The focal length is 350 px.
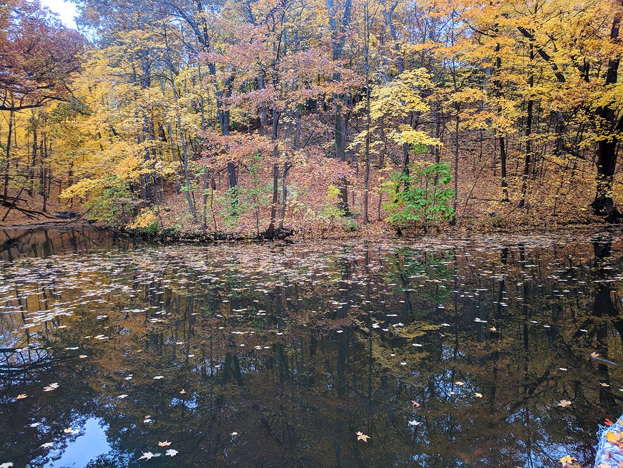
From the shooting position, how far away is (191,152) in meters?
22.4

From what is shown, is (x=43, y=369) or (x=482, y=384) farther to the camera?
(x=43, y=369)

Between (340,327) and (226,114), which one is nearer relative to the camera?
(340,327)

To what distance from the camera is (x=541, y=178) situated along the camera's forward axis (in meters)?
19.4

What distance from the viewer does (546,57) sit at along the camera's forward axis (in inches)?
640

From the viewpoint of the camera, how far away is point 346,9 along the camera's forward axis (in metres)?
18.2

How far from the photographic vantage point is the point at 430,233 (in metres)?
17.3

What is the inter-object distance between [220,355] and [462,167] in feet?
74.3

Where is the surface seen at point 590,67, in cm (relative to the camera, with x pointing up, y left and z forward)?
(813, -1365, 1727)

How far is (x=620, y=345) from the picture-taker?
464 centimetres

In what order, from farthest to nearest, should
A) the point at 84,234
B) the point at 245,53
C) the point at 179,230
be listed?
the point at 84,234
the point at 179,230
the point at 245,53

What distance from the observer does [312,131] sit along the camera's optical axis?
695 inches

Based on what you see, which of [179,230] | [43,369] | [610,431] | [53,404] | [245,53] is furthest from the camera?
[179,230]

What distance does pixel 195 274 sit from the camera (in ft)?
32.5

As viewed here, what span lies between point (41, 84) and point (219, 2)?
14.7 m

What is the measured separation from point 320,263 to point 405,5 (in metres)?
19.9

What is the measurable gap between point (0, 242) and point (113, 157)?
748 cm

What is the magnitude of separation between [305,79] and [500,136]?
33.4ft

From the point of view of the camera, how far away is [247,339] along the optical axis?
17.4 feet

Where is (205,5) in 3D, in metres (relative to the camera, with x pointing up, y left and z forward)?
(12.94, 6.03, 20.02)

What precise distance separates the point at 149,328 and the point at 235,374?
2.36m

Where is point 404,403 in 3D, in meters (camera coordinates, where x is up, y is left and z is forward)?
(-1.74, -0.96, 3.62)

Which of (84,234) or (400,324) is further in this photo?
(84,234)
